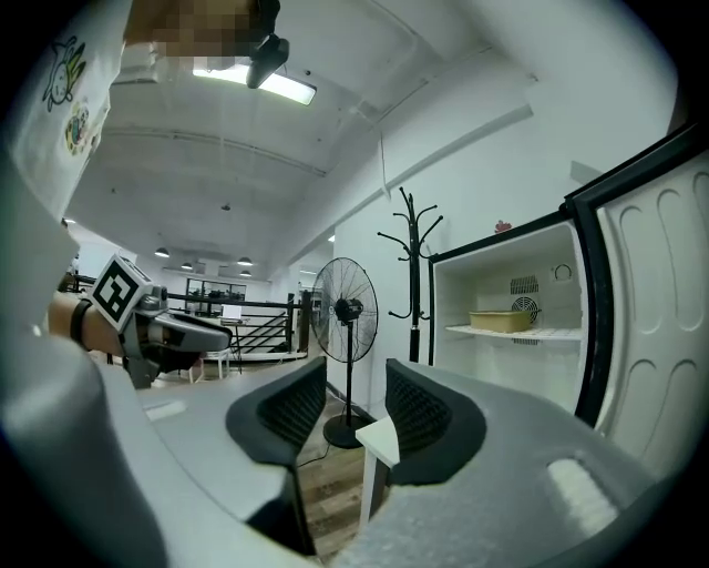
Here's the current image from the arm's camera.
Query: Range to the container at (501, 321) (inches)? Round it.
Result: 12
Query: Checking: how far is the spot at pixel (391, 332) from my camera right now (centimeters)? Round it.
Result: 120
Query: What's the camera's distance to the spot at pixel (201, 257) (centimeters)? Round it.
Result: 385
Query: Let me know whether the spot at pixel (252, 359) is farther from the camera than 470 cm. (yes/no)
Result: no
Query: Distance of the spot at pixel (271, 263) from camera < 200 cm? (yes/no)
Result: no
